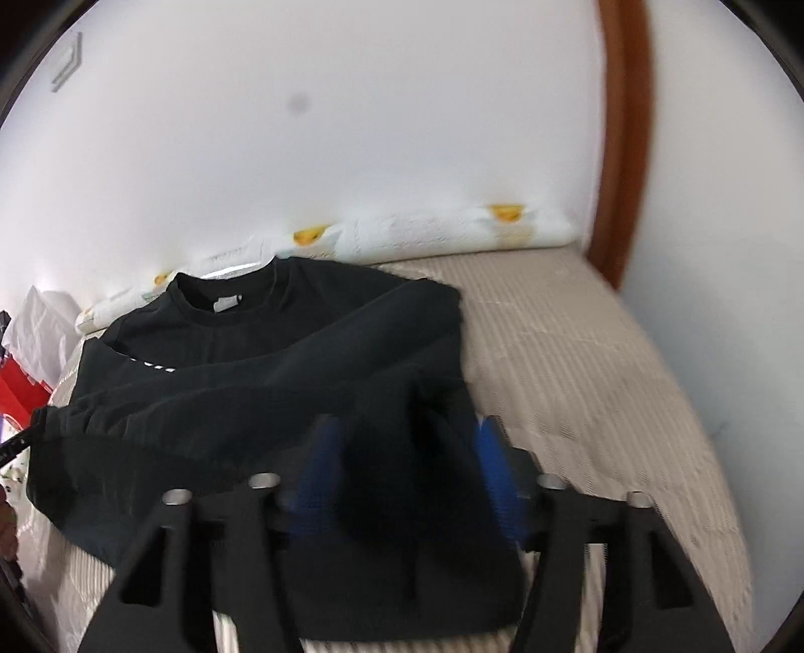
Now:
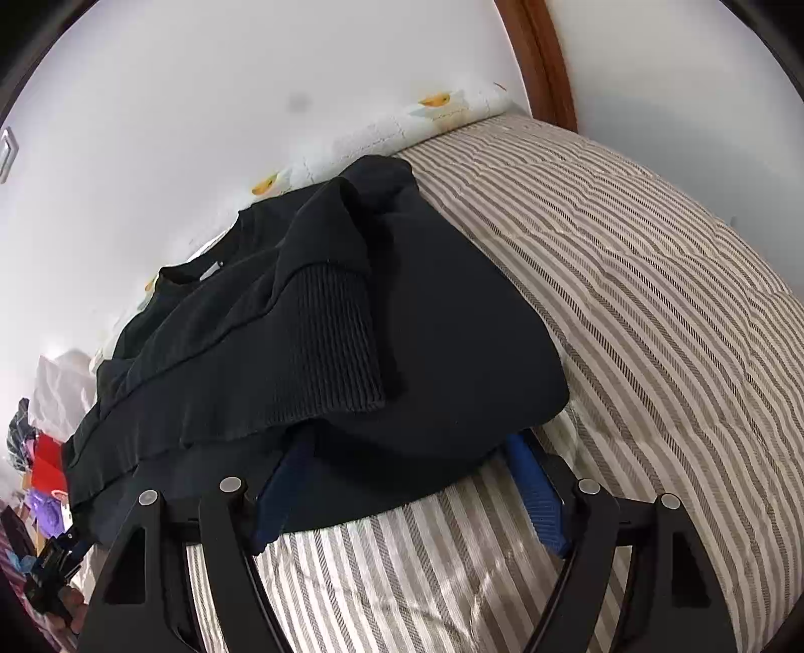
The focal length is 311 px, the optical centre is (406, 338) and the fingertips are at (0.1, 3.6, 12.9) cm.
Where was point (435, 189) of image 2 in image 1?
[478, 334]
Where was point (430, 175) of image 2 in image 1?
[477, 311]
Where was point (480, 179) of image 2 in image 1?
[519, 340]
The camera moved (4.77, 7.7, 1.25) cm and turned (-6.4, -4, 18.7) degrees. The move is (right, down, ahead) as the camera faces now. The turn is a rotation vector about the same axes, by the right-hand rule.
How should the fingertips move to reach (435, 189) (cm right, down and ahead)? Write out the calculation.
Match in image 1: (478, 334)
Lens distortion: too large to triangulate
Estimated depth ≈ 25.2 cm
Right of the camera ≈ 2.6 cm
Down from the camera ≈ -13.2 cm
Offset = (right, down, depth) - fingertips = (2.6, -13.2, 25.2) - (0.1, 3.6, 12.9) = (2.5, -16.8, 12.3) cm
If I closed now, would that point be between the fingertips? no
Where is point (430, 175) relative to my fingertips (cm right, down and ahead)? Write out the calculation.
Match in image 1: (477, 311)
Lens distortion: too large to triangulate
Estimated depth ≈ 27.2 cm
Right of the camera ≈ 2.4 cm
Down from the camera ≈ -15.9 cm
Offset = (right, down, depth) - fingertips = (2.4, -15.9, 27.2) - (0.1, 3.6, 12.9) = (2.3, -19.5, 14.3) cm
If I closed now, would that point be between the fingertips? no
